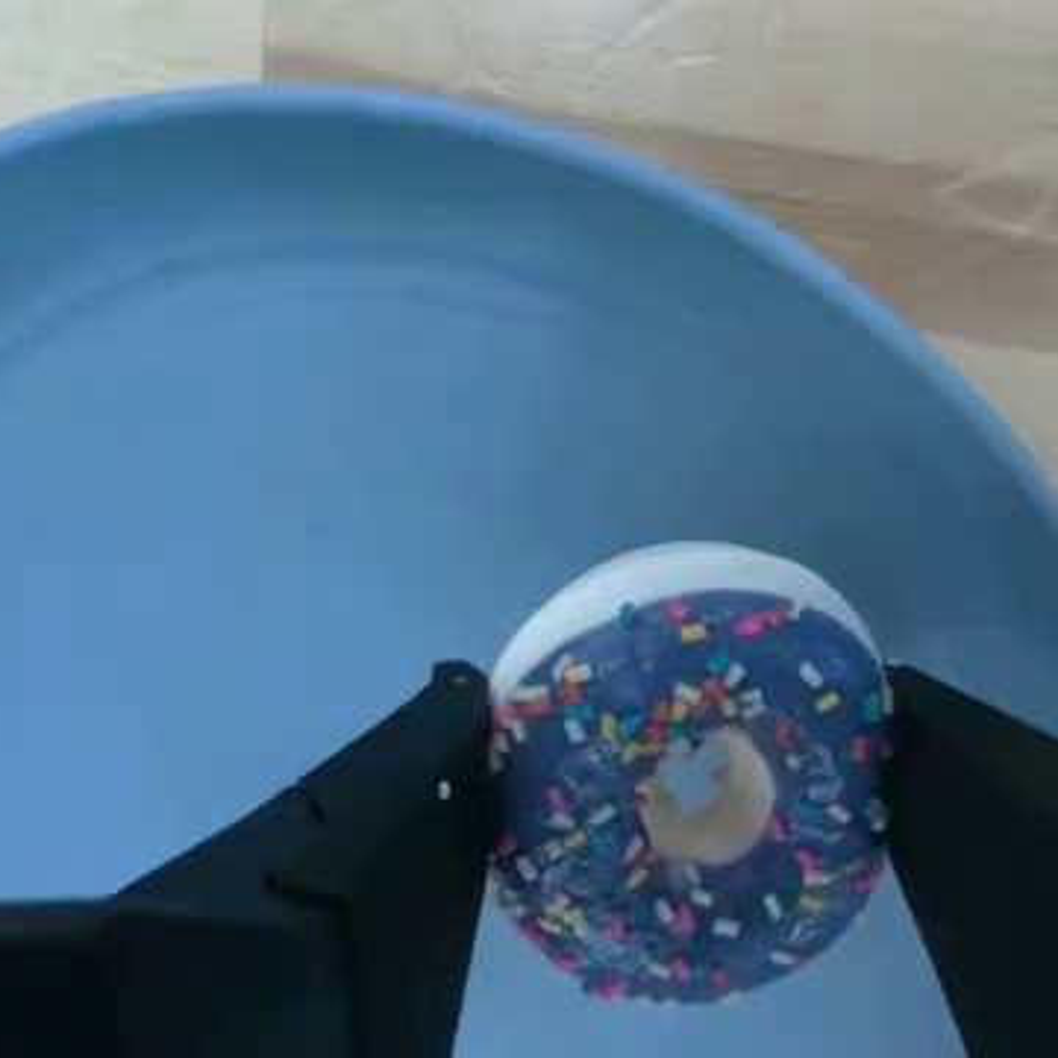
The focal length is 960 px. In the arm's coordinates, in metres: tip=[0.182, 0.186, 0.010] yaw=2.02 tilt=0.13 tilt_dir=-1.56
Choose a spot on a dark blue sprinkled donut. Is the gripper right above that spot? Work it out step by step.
Dark blue sprinkled donut: pixel (683, 771)
Going straight down, the gripper lands at: (684, 697)
Error right in the image ~ 0.001 m
Error up in the image ~ 0.002 m
Image right, in the arm's axes = (cos(yaw), sin(yaw)) = (cos(2.02), sin(2.02)) = (-0.434, 0.901)
Image up, in the arm's axes = (-sin(yaw), cos(yaw)) = (-0.901, -0.434)
Move = error right * image right + error up * image up = 0.001 * (-0.434, 0.901) + 0.002 * (-0.901, -0.434) = (-0.002, 0.000) m
New position = tip + move = (0.182, 0.186) + (-0.002, 0.000) = (0.180, 0.186) m
Length of the move = sqrt((-0.002)**2 + 0.000**2) = 0.002 m
Lined up (within 0.02 m)? 0.002 < 0.02, so yes
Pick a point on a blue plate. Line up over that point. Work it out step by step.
Blue plate: pixel (92, 592)
Going straight down, the gripper lands at: (684, 697)
Error right in the image ~ -0.082 m
Error up in the image ~ 0.003 m
Image right, in the arm's axes = (cos(yaw), sin(yaw)) = (cos(2.02), sin(2.02)) = (-0.434, 0.901)
Image up, in the arm's axes = (-sin(yaw), cos(yaw)) = (-0.901, -0.434)
Move = error right * image right + error up * image up = -0.082 * (-0.434, 0.901) + 0.003 * (-0.901, -0.434) = (0.033, -0.075) m
New position = tip + move = (0.182, 0.186) + (0.033, -0.075) = (0.215, 0.111) m
Length of the move = sqrt(0.033**2 + (-0.075)**2) = 0.082 m
Lined up before moving (within 0.02 m)? 0.082 >= 0.02, so no
